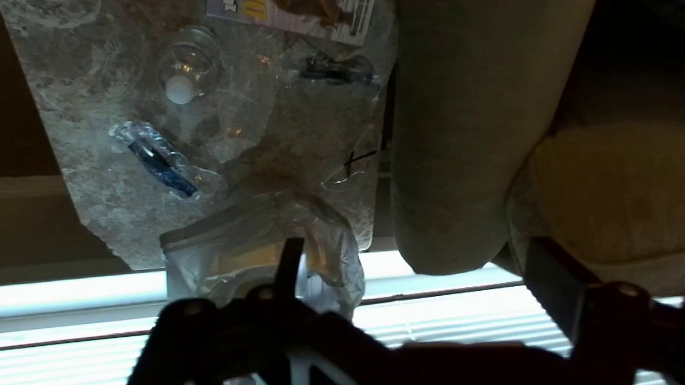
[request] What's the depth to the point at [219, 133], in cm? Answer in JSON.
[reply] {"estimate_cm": 63}
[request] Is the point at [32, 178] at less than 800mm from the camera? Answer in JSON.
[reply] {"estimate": false}
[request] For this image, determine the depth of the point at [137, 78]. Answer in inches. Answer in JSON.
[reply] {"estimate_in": 24}
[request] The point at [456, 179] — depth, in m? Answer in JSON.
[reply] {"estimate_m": 0.66}
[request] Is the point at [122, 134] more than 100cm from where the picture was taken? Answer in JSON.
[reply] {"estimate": false}
